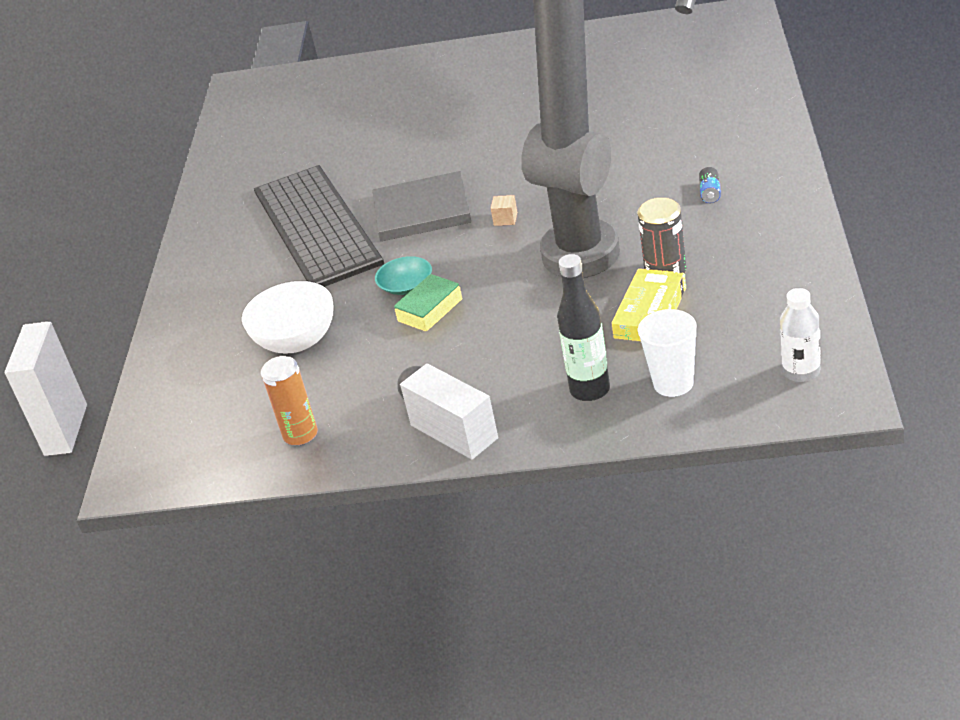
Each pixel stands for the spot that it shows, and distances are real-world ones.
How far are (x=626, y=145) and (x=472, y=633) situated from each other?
102.2 centimetres

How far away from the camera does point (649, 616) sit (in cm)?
298.6

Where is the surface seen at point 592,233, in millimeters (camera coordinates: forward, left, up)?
(2410, -179, 201)

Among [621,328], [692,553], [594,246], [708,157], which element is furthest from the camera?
[692,553]

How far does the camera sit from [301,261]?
257.0 centimetres

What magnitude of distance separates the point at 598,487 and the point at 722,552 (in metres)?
0.332

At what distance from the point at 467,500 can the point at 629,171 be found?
975mm

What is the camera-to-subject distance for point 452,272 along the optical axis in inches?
98.30

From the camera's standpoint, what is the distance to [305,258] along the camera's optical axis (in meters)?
2.569

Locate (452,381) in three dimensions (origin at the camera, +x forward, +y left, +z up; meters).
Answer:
(2.155, 0.039, -0.031)

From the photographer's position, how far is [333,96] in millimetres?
3026

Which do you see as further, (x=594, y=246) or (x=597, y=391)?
(x=594, y=246)

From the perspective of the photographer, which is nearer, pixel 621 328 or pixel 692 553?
pixel 621 328

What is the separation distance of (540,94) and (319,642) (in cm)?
132.2

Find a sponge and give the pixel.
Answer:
[428,302]

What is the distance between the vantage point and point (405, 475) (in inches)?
84.20

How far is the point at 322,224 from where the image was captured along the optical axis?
2.642 meters

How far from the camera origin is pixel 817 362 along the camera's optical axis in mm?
2142
